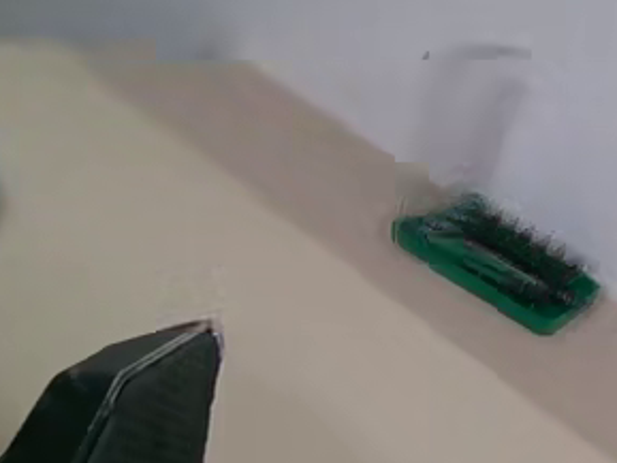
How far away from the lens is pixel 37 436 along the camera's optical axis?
70 millimetres

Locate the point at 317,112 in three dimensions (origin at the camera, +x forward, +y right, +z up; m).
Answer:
(0.867, 0.011, 0.119)

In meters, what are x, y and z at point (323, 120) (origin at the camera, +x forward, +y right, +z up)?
(0.864, 0.017, 0.110)

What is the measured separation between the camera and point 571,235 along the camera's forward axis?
2.322 ft

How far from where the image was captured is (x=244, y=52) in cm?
91.1

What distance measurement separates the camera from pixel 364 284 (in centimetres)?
62.4

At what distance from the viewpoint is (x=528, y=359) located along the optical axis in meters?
0.579

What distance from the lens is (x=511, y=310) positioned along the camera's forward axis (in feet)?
2.047

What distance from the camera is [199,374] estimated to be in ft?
0.317

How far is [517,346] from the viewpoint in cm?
59.1

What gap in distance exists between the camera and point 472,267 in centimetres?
64.7

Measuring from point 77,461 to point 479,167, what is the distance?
71.3 cm

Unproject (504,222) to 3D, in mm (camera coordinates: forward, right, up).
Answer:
(713, 169, 7)
